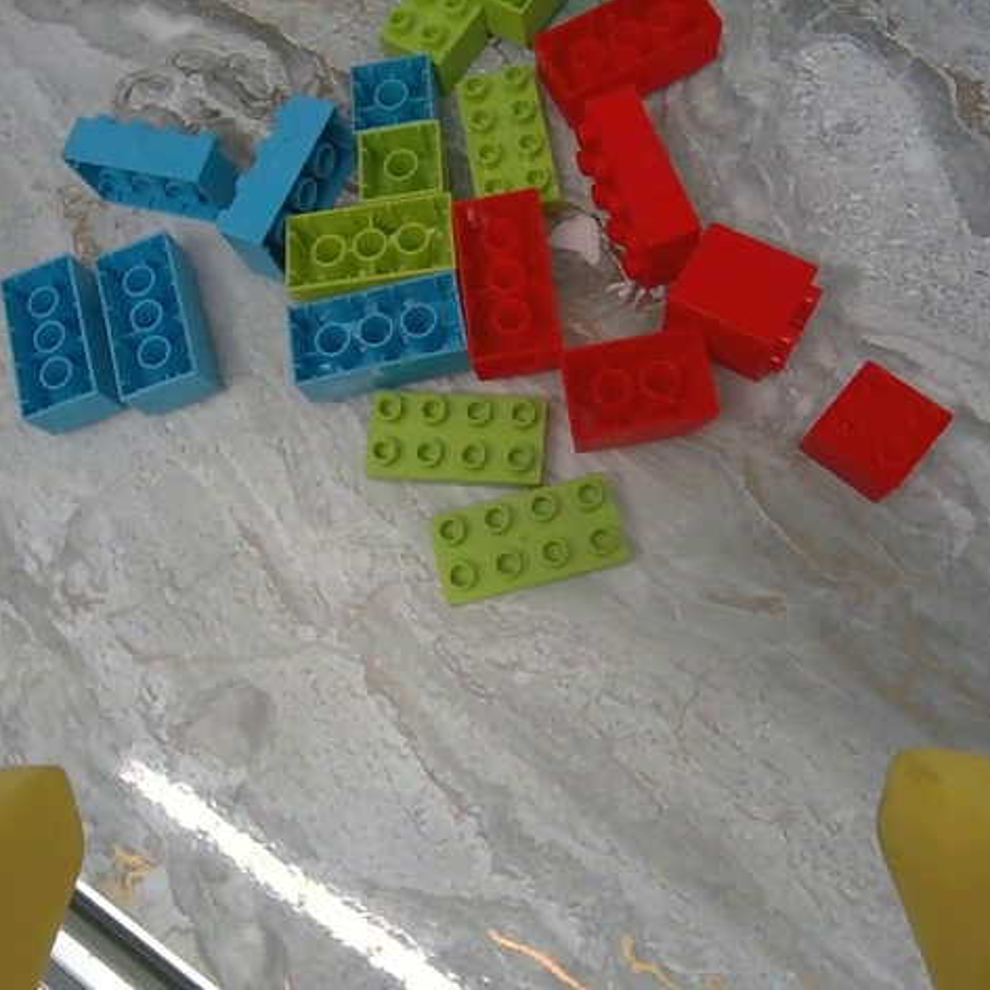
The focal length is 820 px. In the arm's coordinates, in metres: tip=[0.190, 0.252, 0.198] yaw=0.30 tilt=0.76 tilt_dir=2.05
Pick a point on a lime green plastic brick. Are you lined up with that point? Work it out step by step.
Lime green plastic brick: at (554, 533)
Where the gripper would land if lowered straight down: (576, 759)
Offset right in the image ≈ -0.003 m
Offset up in the image ≈ 0.073 m
Image right, in the arm's axes = (cos(yaw), sin(yaw)) = (cos(0.30), sin(0.30)) = (0.955, 0.296)
Image up, in the arm's axes = (-sin(yaw), cos(yaw)) = (-0.296, 0.955)
Move = offset right · image right + offset up · image up = -0.003 · (0.955, 0.296) + 0.073 · (-0.296, 0.955) = (-0.024, 0.069) m
Goal = tip + move = (0.190, 0.252) + (-0.024, 0.069) = (0.166, 0.321) m
Length of the move = √((-0.024)² + 0.069²) = 0.073 m
Lined up (within 0.02 m)? 0.073 ≥ 0.02, so no
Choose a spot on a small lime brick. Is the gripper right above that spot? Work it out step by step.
Small lime brick: at (405, 162)
Where the gripper would land if lowered straight down: (576, 759)
Offset right in the image ≈ -0.052 m
Offset up in the image ≈ 0.218 m
Image right, in the arm's axes = (cos(yaw), sin(yaw)) = (cos(0.30), sin(0.30)) = (0.955, 0.296)
Image up, in the arm's axes = (-sin(yaw), cos(yaw)) = (-0.296, 0.955)
Move = offset right · image right + offset up · image up = -0.052 · (0.955, 0.296) + 0.218 · (-0.296, 0.955) = (-0.114, 0.193) m
Goal = tip + move = (0.190, 0.252) + (-0.114, 0.193) = (0.076, 0.445) m
Length of the move = √((-0.114)² + 0.193²) = 0.224 m
Lined up (within 0.02 m)? 0.224 ≥ 0.02, so no
